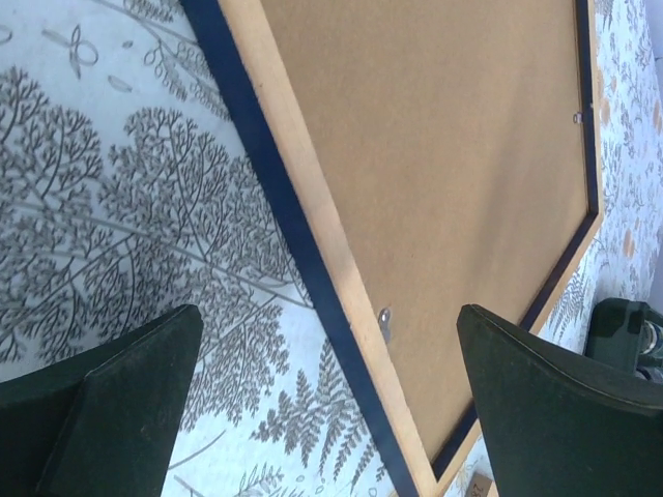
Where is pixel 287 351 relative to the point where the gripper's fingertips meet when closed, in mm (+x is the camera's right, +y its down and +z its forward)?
(-18, 22, 36)

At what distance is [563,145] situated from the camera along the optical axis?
35.7cm

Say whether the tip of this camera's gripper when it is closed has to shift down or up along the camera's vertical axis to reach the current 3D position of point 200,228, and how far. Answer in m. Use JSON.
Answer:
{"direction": "up", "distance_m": 0.027}

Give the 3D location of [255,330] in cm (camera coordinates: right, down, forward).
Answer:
(-2.9, 3.2, 17.3)

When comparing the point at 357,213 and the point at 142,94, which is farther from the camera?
the point at 357,213

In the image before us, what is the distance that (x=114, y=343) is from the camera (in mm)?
105

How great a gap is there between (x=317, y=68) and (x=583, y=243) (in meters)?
0.334

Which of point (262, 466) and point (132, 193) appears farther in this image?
point (262, 466)

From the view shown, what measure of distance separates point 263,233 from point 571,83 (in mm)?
316

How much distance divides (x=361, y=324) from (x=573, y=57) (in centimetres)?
30.9

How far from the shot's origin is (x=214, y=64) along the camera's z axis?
0.473 ft

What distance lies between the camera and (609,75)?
1.496ft

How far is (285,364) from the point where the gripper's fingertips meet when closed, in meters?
0.050

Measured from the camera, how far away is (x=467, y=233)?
0.261 metres

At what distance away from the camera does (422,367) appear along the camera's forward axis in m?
0.242

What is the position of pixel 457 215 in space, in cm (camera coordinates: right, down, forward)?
(7.1, -1.8, 25.1)

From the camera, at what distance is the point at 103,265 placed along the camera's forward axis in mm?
131

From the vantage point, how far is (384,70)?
0.638ft

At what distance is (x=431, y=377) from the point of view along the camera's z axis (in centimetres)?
24.9

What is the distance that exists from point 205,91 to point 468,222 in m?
0.170

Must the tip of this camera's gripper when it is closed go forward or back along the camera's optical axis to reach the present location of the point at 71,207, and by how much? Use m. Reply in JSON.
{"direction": "back", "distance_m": 0.026}

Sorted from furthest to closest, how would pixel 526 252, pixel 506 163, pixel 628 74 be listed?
pixel 628 74 > pixel 526 252 > pixel 506 163

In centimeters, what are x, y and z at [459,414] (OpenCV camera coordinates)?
(8.1, 10.5, 27.9)

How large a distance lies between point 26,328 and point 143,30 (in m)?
0.090

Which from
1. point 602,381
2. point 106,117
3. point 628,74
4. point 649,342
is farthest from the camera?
point 628,74
